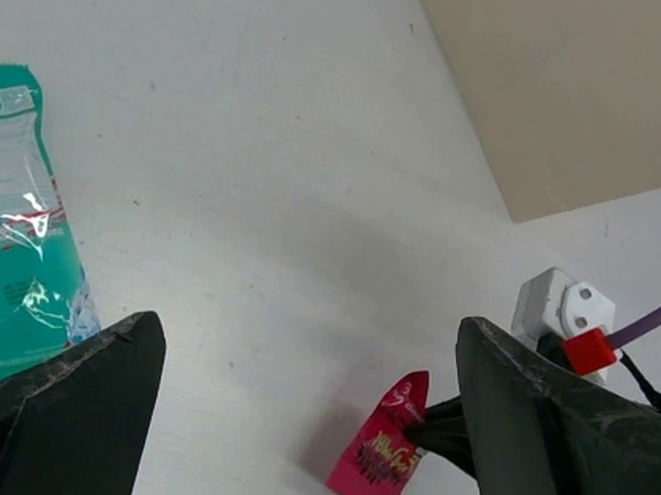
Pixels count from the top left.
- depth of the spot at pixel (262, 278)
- Looks like 43.6 cm.
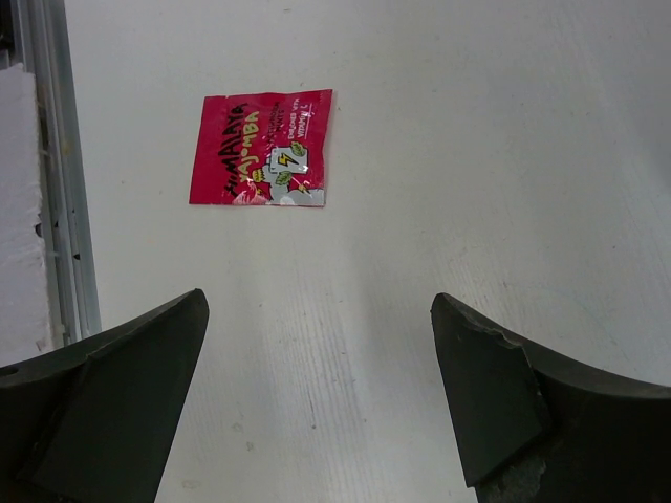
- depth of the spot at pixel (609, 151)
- Looks like 25.6 cm.
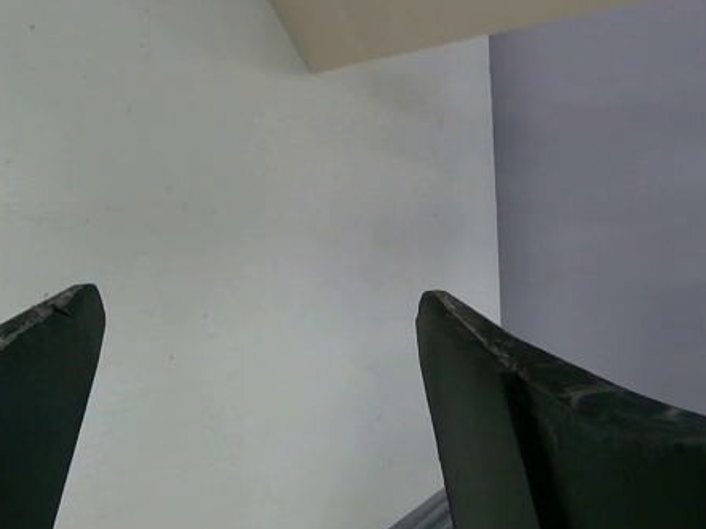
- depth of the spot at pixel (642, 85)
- Looks like 82.1 cm.
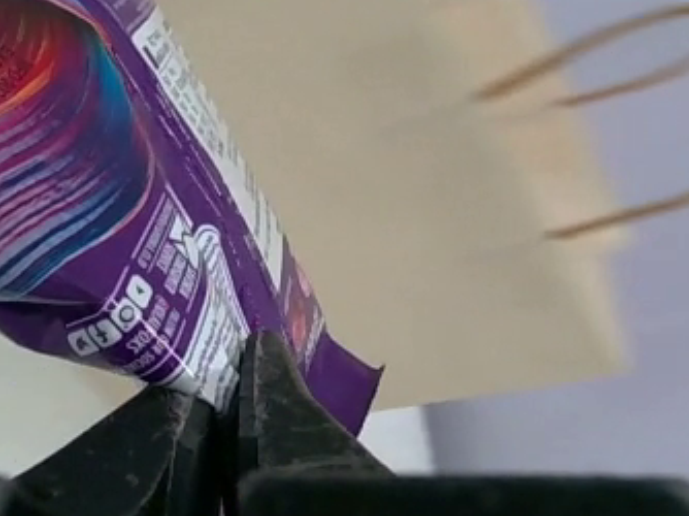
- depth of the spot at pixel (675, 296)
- Looks like 83.9 cm.
